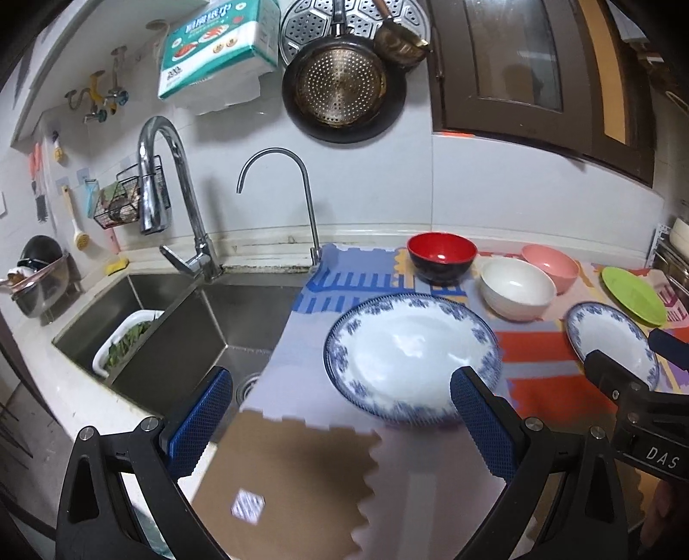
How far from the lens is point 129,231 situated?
0.659m

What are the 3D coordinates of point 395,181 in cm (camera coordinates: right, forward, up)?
(10.1, 45.8, 20.8)

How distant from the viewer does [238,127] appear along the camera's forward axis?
1.435ft

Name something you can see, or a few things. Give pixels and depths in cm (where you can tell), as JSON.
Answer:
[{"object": "steel sink", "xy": [181, 328], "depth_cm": 47.9}, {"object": "pink bowl", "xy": [550, 264], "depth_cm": 38.9}, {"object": "white bowl", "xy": [516, 288], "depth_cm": 36.0}, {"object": "wall", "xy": [359, 176], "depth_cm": 46.5}, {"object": "green plate", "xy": [633, 295]}, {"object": "red-and-black bowl", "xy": [441, 256]}]

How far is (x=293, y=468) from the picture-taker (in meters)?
0.197

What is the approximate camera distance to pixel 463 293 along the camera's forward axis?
39.0 cm

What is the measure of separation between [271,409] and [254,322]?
1.084 ft

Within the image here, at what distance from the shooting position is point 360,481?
18.2 centimetres

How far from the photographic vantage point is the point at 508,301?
0.290 m

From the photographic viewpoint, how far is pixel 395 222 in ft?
1.654

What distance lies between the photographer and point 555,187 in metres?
0.373

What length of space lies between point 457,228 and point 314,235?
0.281m

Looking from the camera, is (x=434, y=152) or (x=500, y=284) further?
(x=434, y=152)

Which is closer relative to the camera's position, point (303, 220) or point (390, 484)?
point (390, 484)

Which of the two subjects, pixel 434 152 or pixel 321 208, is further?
pixel 321 208

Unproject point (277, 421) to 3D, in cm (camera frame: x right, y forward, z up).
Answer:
(-6.5, 24.2, -13.1)

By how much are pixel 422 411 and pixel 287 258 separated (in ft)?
1.400

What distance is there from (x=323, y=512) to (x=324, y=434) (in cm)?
8.0
